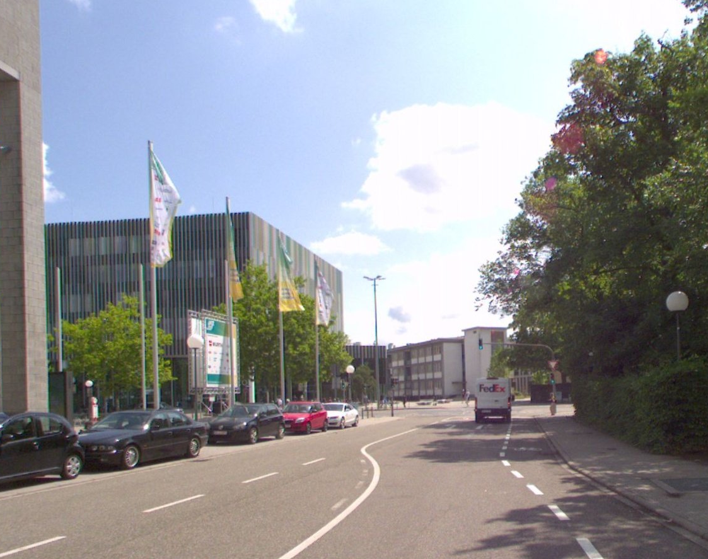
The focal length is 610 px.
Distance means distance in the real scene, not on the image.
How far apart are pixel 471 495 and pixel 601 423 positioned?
1603cm

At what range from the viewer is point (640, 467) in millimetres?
10412

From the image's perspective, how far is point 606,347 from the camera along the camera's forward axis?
19518 millimetres

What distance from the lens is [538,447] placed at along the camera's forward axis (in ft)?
54.6

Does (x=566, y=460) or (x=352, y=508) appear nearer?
(x=352, y=508)

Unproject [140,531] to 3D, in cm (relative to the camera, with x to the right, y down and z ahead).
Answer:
(-242, 289, 729)

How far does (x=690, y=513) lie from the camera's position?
20.7ft

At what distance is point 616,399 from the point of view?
1814 cm

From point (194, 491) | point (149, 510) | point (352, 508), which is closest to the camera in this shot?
point (352, 508)

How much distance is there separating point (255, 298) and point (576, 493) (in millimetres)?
43605

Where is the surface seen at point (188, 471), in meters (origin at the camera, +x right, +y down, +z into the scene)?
(-3.70, 4.39, 14.54)

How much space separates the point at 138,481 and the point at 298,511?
588cm

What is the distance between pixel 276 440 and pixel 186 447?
7359 mm

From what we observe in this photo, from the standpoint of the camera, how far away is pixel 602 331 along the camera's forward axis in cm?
1943

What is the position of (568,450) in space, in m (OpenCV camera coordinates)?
(5.59, 4.30, 14.71)

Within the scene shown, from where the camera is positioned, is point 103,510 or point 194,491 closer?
point 103,510

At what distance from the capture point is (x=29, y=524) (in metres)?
8.45

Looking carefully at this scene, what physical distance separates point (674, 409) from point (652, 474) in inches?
145

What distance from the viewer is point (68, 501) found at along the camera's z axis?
10.3 meters

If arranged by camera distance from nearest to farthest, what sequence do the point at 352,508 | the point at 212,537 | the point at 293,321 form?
the point at 212,537 < the point at 352,508 < the point at 293,321

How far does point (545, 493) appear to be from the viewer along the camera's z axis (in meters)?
8.52

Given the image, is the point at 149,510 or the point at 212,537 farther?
the point at 149,510

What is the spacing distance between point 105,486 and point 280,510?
5.62 meters
